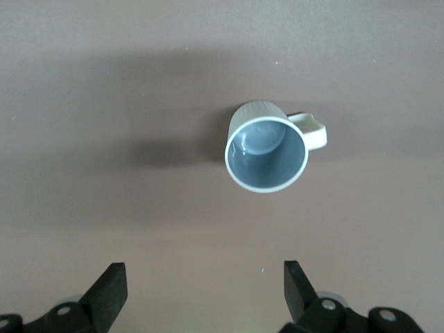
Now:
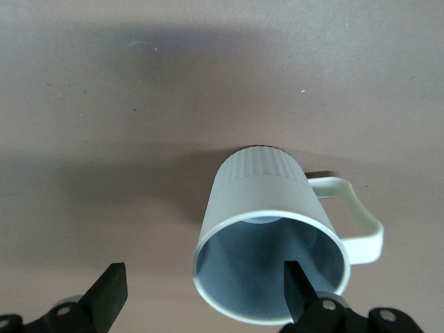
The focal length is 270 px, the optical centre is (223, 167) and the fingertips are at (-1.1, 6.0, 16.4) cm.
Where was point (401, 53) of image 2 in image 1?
[330, 33]
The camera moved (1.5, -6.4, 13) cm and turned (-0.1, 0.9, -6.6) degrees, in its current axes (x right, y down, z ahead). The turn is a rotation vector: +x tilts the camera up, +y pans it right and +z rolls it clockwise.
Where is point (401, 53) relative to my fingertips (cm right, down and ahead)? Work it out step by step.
In image 1: (330, 33)
Lens distortion: small
Without the rotation = (330, 33) rotated by (0.1, -0.9, 6.6) degrees = (340, 46)
Disparity in x = 340 − 401 = -61 px
Pixels from centre = 340 − 223 = 117 px
Depth = (focal length × move right − pixels from centre × move ahead) / disparity = (270 × 1.5 − 117 × 13) / (-61) = (405 − 1521) / (-61) = -1116 / (-61) = 18.3 cm
Right of the camera ≈ 12.2 cm
Down from the camera ≈ -7.9 cm
From the fingertips = (right, down, depth) − fingertips = (12.2, -7.9, 18.3) − (-1.1, 6.0, 16.4) = (13.3, -13.9, 1.9) cm
If I closed now, would that point be between the fingertips? no
